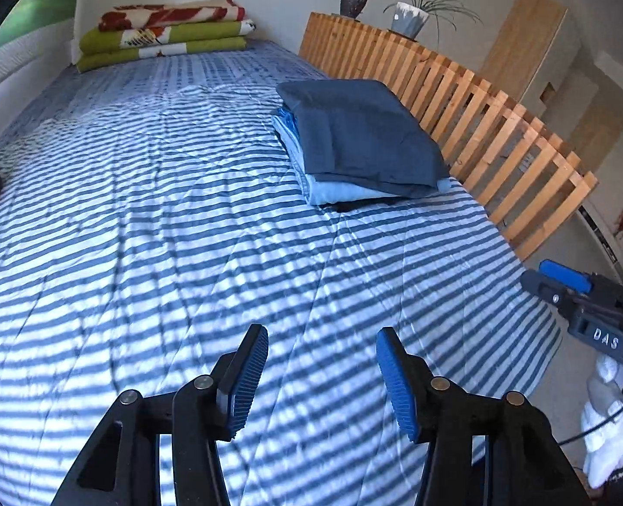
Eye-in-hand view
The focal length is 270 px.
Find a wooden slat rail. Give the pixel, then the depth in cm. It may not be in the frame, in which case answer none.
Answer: [472, 108], 52 cm
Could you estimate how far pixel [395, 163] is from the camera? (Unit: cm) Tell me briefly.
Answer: 40 cm or so.
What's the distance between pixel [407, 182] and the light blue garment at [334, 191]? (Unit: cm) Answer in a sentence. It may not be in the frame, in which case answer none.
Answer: My estimate is 12 cm.
